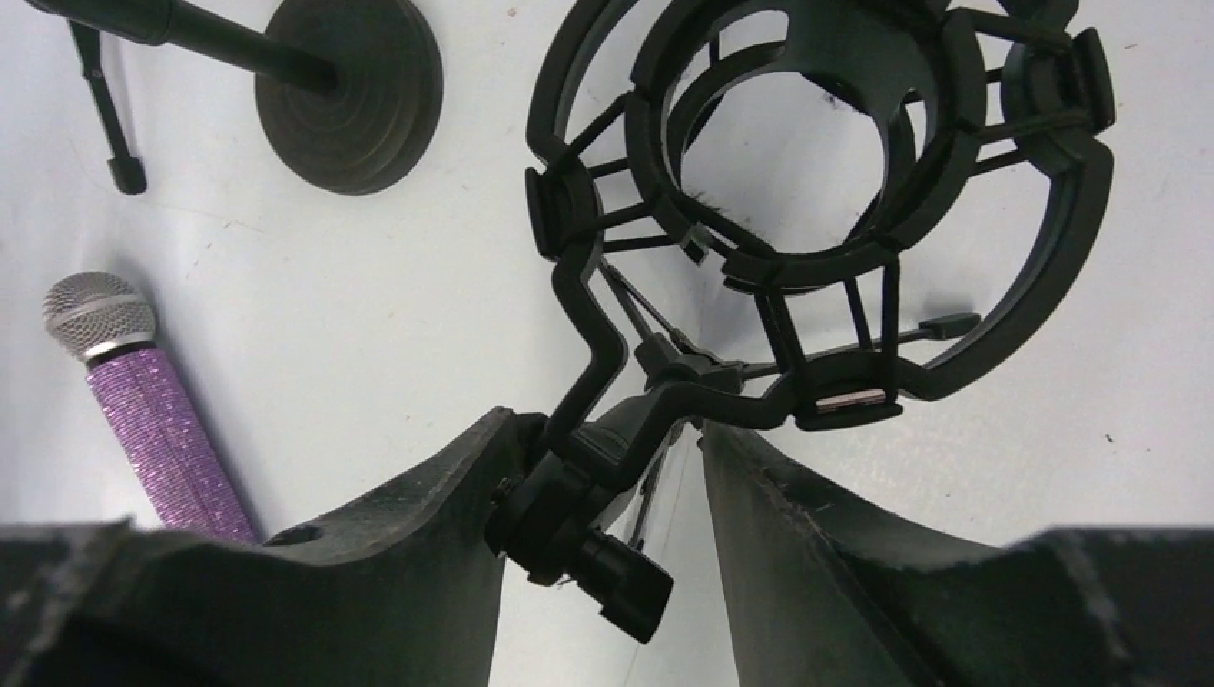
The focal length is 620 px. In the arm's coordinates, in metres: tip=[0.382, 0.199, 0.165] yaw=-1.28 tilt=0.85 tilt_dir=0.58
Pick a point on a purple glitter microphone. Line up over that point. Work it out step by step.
Purple glitter microphone: pixel (99, 314)
Where the gripper would land: (610, 416)
Offset right in the image: about -0.344 m
Offset up in the image: about 0.018 m
Image right, in the arm's axes = (cos(yaw), sin(yaw)) = (cos(-1.28), sin(-1.28)) = (0.287, -0.958)
Image up, in the arm's axes = (-sin(yaw), cos(yaw)) = (0.958, 0.287)
Move = offset right * image right + offset up * image up = -0.344 * (0.287, -0.958) + 0.018 * (0.958, 0.287) = (-0.081, 0.335) m
New position = tip + move = (0.382, 0.199) + (-0.081, 0.335) = (0.301, 0.534) m
Distance to move = sqrt((-0.081)^2 + 0.335^2) = 0.345 m
Lined up already (within 0.02 m)? 0.345 >= 0.02, so no
